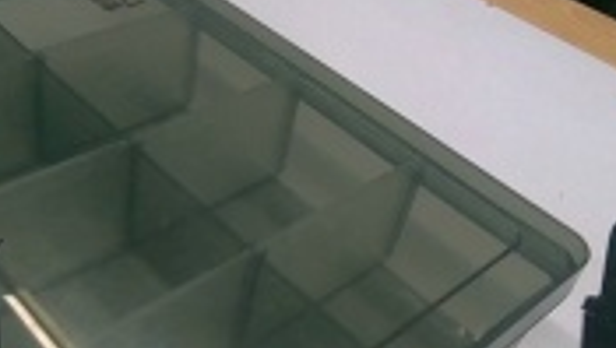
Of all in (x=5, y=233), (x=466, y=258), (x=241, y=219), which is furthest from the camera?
(x=241, y=219)

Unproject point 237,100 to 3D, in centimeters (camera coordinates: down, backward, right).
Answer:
(-2.1, -22.3, -2.1)

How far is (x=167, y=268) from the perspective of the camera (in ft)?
0.699

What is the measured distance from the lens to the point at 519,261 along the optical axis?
0.613 ft

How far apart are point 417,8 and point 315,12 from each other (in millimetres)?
54

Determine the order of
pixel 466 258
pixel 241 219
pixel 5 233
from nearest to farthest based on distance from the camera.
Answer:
1. pixel 5 233
2. pixel 466 258
3. pixel 241 219

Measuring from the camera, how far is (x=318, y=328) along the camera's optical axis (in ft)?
0.517

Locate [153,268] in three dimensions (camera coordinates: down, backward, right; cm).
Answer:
(2.7, -21.7, -4.5)

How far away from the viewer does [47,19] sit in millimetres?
268

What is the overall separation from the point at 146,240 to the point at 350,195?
0.062 m

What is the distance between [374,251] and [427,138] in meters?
0.035

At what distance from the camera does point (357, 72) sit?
330 mm

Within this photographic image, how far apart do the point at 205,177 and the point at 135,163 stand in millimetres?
37

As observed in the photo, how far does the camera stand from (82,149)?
0.721ft

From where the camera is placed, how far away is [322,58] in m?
0.335

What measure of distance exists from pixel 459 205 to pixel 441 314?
48 millimetres

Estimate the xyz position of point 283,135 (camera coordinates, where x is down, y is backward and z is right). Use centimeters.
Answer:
(-1.2, -25.1, -0.9)

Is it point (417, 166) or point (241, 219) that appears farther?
point (241, 219)

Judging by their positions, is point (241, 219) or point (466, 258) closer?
point (466, 258)

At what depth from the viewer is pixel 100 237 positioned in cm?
20.9

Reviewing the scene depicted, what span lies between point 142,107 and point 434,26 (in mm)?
166

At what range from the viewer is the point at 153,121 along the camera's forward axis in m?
0.276
